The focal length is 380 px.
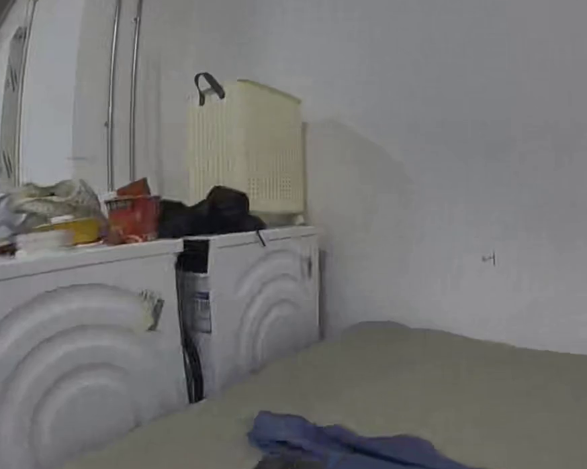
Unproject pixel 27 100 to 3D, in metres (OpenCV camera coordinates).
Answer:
(-1.551, -0.863, 1.844)

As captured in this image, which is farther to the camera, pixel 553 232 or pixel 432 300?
pixel 432 300

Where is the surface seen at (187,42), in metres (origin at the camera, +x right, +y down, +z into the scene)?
(-0.567, -1.070, 1.899)

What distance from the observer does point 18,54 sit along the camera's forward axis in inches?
78.37

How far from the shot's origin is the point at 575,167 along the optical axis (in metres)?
0.989

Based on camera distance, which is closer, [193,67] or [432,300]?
[432,300]

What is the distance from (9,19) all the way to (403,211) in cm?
310.5

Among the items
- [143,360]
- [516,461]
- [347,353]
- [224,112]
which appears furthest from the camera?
[224,112]

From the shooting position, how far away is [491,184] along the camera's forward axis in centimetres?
115.4

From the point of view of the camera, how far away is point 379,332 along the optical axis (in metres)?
1.216

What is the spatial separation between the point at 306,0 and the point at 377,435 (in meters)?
1.674

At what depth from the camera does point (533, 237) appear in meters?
1.078

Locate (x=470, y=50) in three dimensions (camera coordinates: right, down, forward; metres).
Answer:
(0.603, -0.663, 1.158)

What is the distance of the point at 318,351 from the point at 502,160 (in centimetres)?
85.3

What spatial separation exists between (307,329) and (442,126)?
862 mm

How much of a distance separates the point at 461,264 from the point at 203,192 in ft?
2.969

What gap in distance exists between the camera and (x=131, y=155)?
1.681m

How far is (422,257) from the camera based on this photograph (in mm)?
1298

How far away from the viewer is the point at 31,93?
5.882ft

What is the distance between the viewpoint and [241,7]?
171.5 centimetres

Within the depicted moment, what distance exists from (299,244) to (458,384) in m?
0.687

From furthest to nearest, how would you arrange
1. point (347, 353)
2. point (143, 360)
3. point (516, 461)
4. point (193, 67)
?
point (193, 67) → point (347, 353) → point (143, 360) → point (516, 461)

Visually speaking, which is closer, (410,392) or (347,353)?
(410,392)
